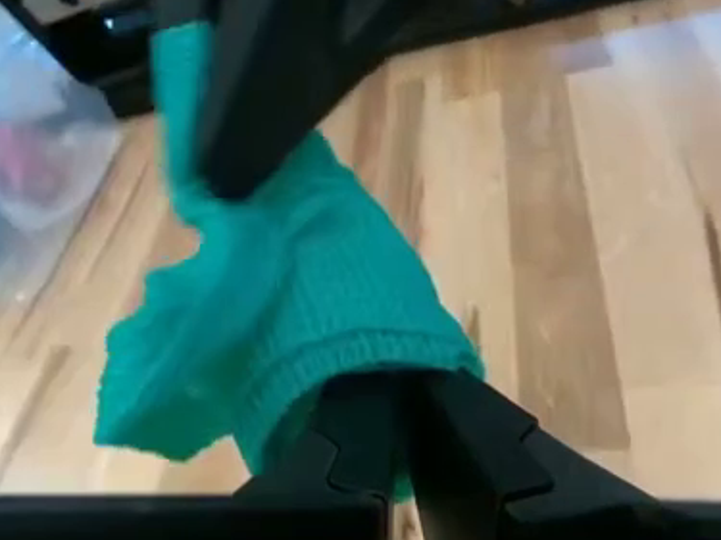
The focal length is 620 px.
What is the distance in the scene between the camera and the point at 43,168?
49.3cm

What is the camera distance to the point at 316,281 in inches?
3.93

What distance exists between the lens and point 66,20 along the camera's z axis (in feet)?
0.605

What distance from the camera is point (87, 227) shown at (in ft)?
1.677

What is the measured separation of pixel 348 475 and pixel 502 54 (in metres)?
0.483

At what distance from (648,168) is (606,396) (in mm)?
154

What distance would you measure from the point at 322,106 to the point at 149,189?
432mm

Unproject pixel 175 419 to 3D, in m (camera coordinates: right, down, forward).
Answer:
(-0.031, 0.025, 0.101)

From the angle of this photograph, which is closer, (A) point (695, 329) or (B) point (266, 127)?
(B) point (266, 127)

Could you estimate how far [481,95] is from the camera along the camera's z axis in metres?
0.467

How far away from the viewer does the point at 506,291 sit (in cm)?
33.9

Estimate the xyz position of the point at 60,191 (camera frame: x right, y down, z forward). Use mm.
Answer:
(-255, -67, 514)

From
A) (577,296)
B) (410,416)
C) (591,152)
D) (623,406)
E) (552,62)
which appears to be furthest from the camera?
(552,62)

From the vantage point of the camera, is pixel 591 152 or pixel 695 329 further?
pixel 591 152

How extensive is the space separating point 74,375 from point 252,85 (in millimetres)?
350

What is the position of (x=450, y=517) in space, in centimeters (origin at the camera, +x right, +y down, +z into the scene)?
(1.1, 3.0, 7.5)

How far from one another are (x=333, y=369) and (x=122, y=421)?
0.039 m

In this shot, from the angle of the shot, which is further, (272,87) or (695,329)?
(695,329)

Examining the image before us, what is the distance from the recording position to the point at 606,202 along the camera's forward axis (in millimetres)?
360

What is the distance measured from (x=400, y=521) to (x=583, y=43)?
37.3 centimetres

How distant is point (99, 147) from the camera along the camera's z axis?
0.565m

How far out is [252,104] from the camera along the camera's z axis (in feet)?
0.358

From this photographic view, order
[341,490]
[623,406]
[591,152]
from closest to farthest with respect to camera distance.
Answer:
[341,490], [623,406], [591,152]
